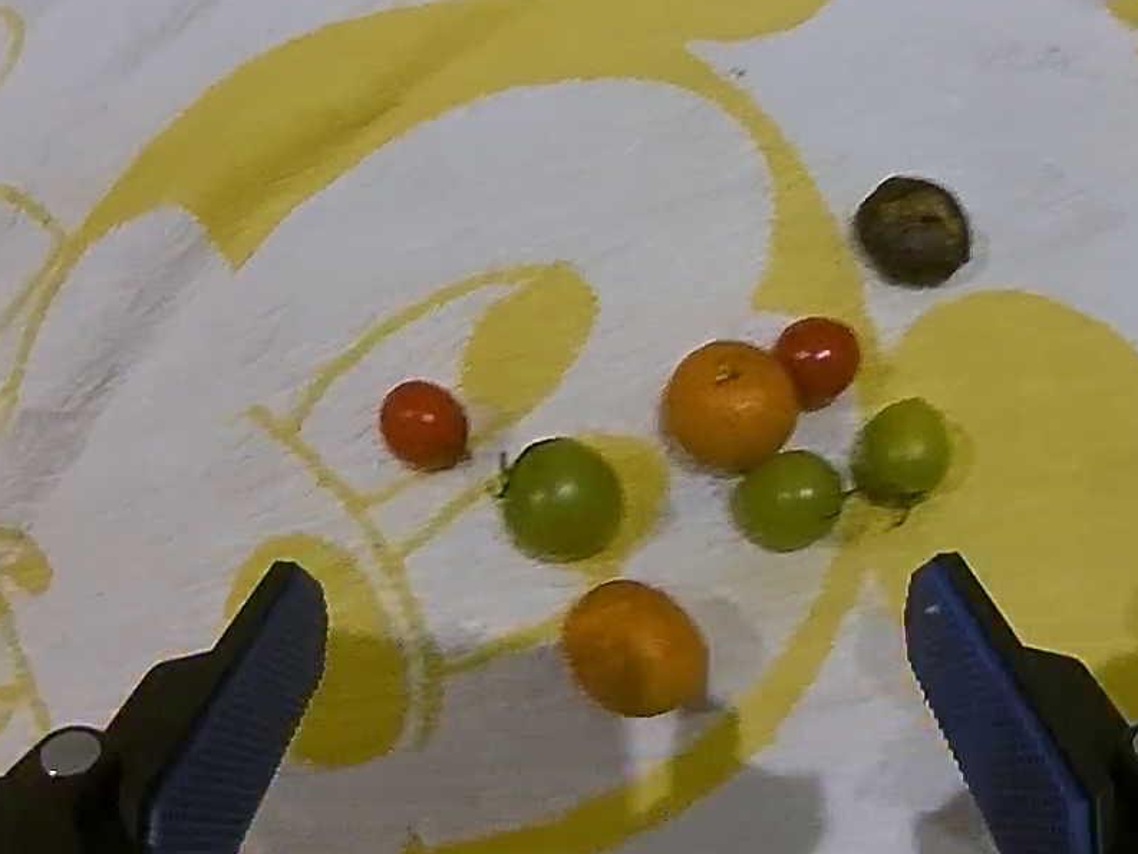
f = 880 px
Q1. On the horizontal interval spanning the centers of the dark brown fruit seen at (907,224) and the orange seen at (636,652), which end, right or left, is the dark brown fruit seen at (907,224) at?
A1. Right.

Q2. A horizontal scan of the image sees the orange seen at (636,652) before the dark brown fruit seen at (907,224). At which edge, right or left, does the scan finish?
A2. Right.

